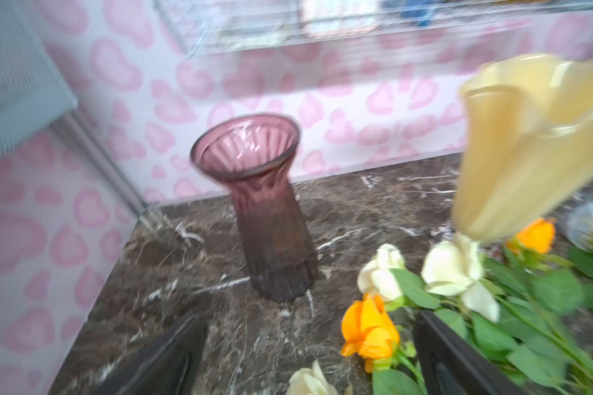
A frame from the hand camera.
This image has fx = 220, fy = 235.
Which way should the camera turn, right or left, for the creamy yellow vase to still be visible after whatever is at the centre of the current view has left the frame? Answer: Right
When laying out callouts, which side of the creamy yellow vase, left or right, is farther from the gripper? Answer: Right
